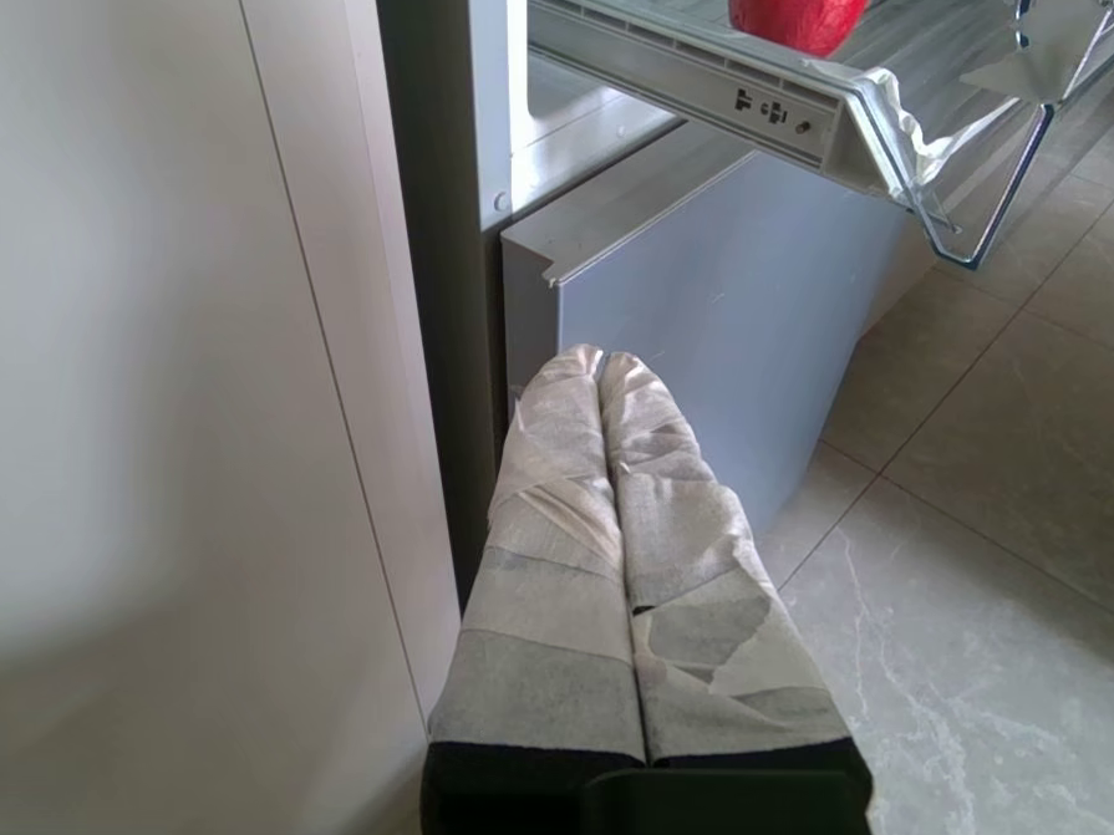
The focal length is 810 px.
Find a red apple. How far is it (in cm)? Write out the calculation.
Location: (799, 4)
Edges: (730, 11), (863, 11)
Apparent size = 863 - 730 = 133 px
Real size: about 7.3 cm
Depth = focal length * real size / apparent size = 810 * 7.3 / 133 = 44.5 cm
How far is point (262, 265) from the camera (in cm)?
39.2
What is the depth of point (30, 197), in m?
0.29
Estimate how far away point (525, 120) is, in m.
0.46
